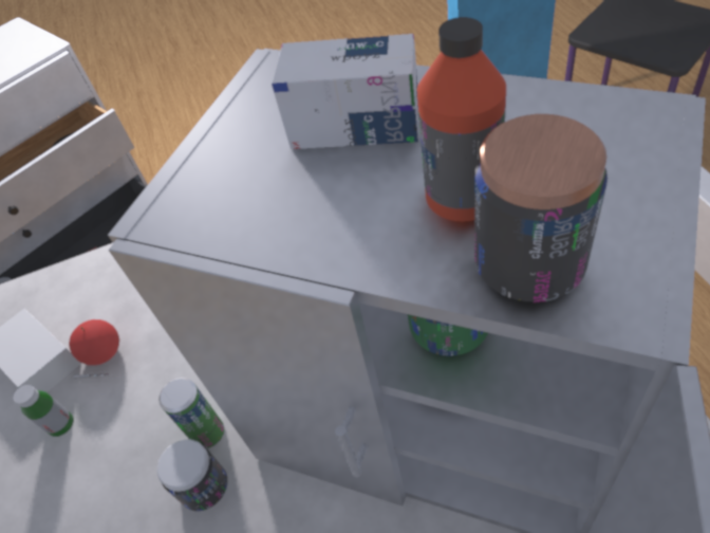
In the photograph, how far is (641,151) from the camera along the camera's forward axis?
536mm

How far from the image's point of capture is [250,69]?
703 millimetres

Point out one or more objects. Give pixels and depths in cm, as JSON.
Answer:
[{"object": "box", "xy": [348, 91], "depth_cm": 54.7}, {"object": "jar", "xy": [192, 475], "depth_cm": 82.8}, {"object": "bottle", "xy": [458, 116], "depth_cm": 43.2}]

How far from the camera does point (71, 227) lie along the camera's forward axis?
2.25 meters

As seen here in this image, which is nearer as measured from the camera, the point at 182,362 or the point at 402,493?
the point at 402,493

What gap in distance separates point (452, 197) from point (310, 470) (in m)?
0.53

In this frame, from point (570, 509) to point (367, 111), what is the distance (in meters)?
0.58

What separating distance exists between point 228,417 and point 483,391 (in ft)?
1.23

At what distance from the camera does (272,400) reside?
0.70 meters

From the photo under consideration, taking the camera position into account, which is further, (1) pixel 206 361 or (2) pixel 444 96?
(1) pixel 206 361

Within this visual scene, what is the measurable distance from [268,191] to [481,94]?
22.7 cm

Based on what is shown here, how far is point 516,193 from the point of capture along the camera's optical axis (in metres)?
0.38

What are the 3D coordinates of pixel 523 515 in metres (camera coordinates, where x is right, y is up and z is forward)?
(0.222, -0.328, 0.804)

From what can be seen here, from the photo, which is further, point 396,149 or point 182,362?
point 182,362

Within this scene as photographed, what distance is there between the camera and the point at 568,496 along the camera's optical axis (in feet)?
2.17

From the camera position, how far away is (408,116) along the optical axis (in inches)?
22.16

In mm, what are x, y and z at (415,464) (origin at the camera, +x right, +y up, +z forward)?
(86, -280, 869)

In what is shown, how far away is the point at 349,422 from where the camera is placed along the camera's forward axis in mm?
627
